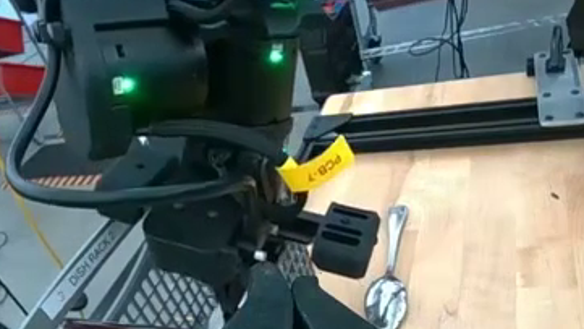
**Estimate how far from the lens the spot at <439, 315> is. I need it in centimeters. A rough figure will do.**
The camera is 47cm from the spot at <439, 315>.

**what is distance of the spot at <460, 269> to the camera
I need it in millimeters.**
513mm.

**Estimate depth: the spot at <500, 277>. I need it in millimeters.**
Maybe 490mm.

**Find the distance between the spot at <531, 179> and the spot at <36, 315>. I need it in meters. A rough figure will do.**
0.51m or so.

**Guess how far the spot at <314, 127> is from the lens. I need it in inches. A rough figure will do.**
It's roughly 31in from the lens.

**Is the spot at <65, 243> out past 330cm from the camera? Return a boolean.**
false

